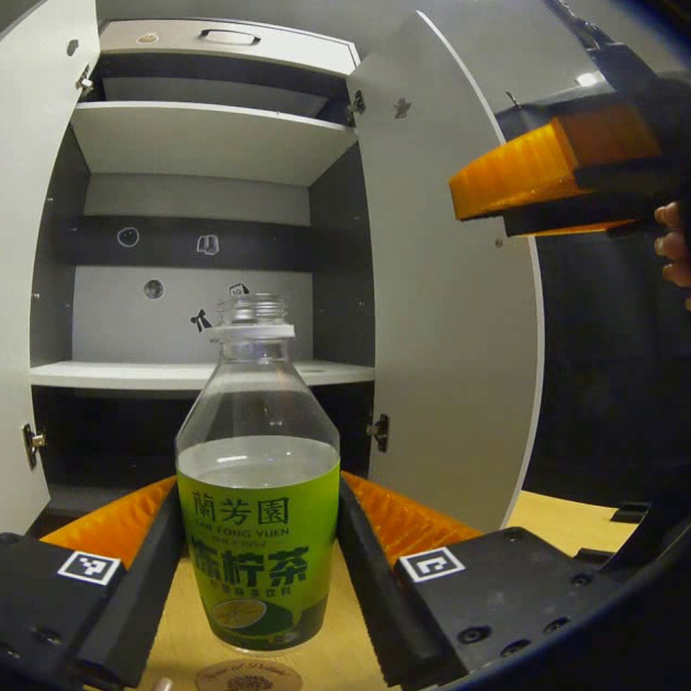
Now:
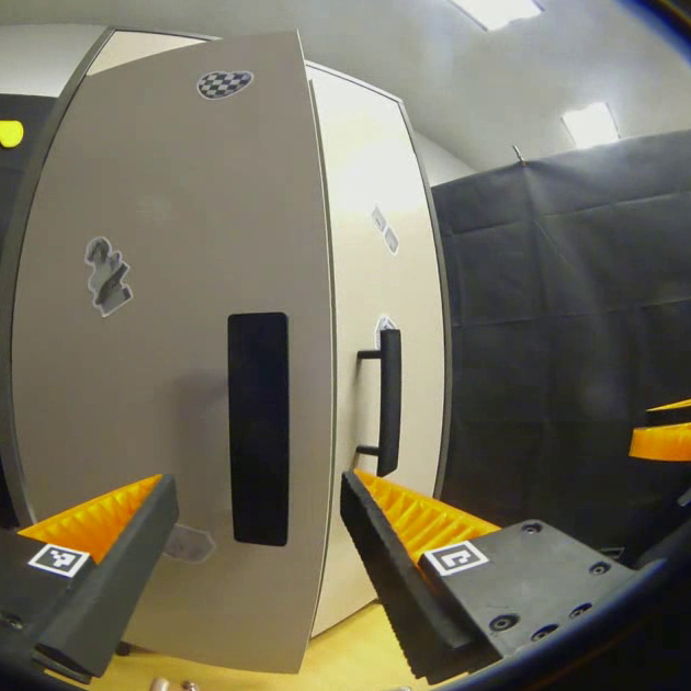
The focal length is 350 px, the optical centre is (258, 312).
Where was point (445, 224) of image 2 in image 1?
hidden
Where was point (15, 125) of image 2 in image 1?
hidden
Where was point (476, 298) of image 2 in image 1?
hidden
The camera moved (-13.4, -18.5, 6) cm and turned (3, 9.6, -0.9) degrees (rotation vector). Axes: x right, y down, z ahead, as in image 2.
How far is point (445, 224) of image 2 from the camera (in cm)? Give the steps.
Match in image 1: hidden, so can't triangulate
Estimated depth ≈ 129.5 cm
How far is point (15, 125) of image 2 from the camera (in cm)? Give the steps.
Match in image 1: hidden, so can't triangulate
Estimated depth ≈ 64.1 cm
